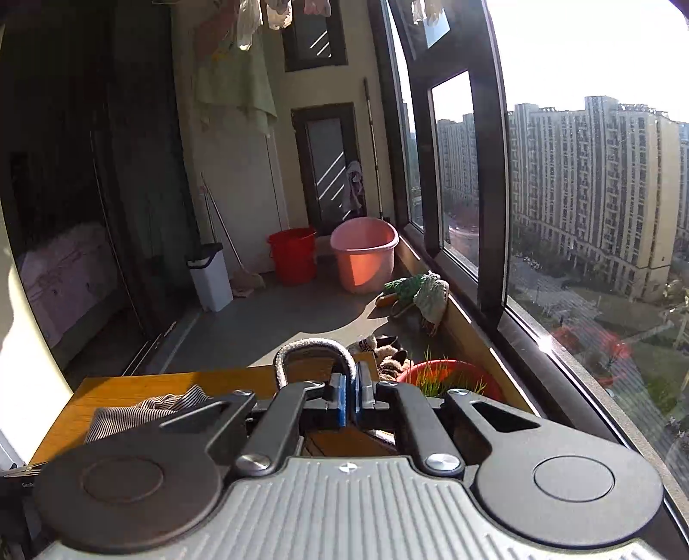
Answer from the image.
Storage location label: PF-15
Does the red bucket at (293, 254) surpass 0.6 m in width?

no

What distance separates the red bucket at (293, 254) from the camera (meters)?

The distance between the lens and the red bucket at (293, 254) is 2.07 m.

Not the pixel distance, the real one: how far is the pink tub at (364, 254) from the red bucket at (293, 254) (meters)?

The vector from the pink tub at (364, 254) to the red bucket at (293, 254) has a length of 0.52 m.

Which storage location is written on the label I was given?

PF-15

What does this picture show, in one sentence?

It shows a gripper's view of a bright enclosed balcony with household items on the floor and high-rise apartment buildings outside the windows.

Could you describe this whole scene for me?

This is a sunlit enclosed balcony with plastic containers on the floor, a broom against the wall and laundry hanging above. Dark-framed windows on the right look out on tall apartment blocks, and a dark doorway on the left opens to a room with a bed. A gripper in the foreground is at a wooden surface, with a looped cord between its jaws.

